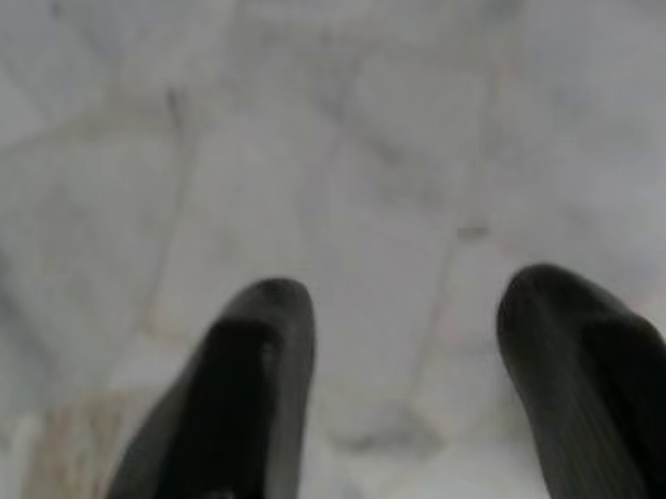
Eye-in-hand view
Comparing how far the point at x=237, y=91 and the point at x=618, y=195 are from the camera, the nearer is the point at x=618, y=195.
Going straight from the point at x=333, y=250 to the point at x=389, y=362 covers 14.3 cm.
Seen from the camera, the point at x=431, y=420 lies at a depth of 69.7 cm.
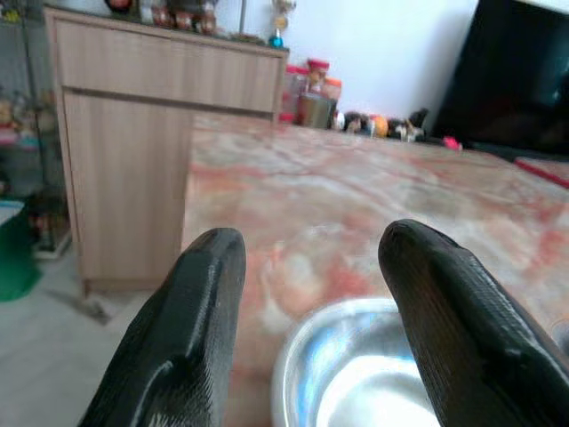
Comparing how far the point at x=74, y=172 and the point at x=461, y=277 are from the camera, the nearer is the point at x=461, y=277.
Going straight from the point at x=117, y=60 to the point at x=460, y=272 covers 102.1 cm.
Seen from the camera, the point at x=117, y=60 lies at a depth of 89.0 cm.
